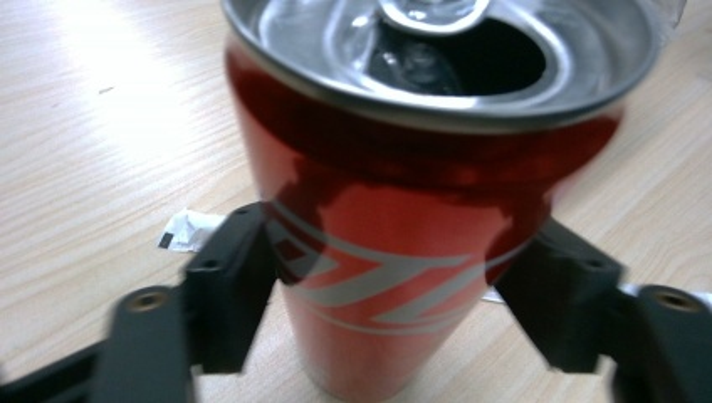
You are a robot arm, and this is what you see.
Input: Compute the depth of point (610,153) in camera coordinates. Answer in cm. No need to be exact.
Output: Roughly 25 centimeters
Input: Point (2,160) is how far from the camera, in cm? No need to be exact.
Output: Roughly 22 centimeters
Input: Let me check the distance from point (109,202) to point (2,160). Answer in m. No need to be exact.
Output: Roughly 0.08 meters
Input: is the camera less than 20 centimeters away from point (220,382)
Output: Yes
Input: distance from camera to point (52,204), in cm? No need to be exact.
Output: Roughly 20 centimeters
